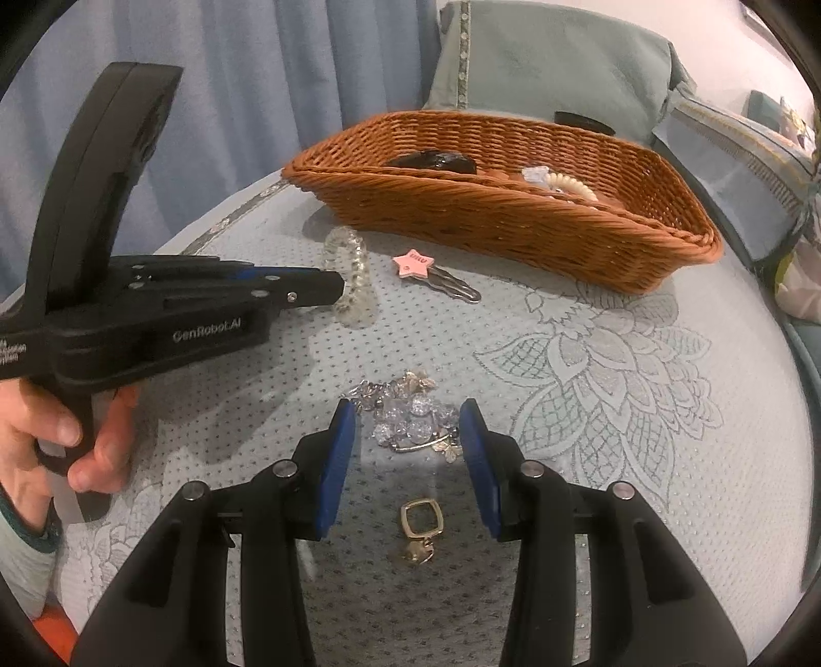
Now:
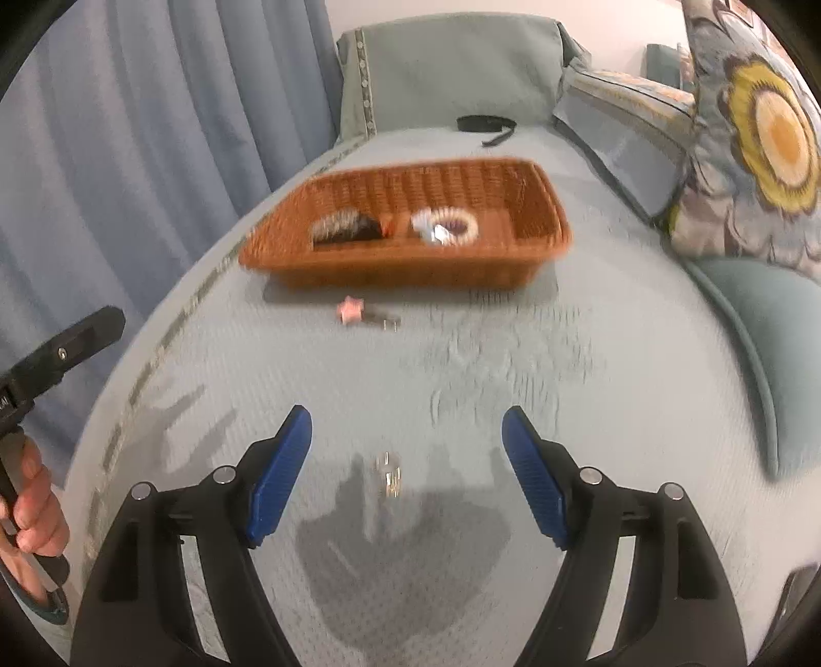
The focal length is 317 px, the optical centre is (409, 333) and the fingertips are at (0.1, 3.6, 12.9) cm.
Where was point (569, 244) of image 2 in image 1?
[718, 249]
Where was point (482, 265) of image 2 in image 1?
[614, 243]
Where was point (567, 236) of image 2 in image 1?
[717, 239]
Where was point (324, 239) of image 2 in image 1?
[399, 165]
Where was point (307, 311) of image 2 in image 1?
[355, 255]
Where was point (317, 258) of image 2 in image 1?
[387, 178]
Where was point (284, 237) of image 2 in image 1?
[348, 161]
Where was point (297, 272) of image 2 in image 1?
[355, 197]
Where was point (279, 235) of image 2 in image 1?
[343, 156]
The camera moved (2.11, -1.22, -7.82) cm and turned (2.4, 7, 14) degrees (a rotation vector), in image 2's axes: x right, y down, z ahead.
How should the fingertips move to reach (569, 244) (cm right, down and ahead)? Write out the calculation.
Match in image 1: (718, 249)
Lens distortion: too large to triangulate
Depth: about 19.6 cm
Right of the camera: about 11.2 cm
Down from the camera: about -6.2 cm
From the fingertips = (right, down, depth) - fingertips = (11.2, -6.2, 19.6) - (0.1, 3.6, 12.9) = (11.1, -9.8, 6.7) cm
Between the fingers? no
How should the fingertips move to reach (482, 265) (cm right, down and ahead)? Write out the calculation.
Match in image 1: (614, 243)
Lens distortion: too large to triangulate
Depth: about 22.2 cm
Right of the camera: about 5.3 cm
Down from the camera: about -4.9 cm
From the fingertips = (right, down, depth) - fingertips = (5.3, -4.9, 22.2) - (0.1, 3.6, 12.9) = (5.2, -8.5, 9.3) cm
Between the fingers? no
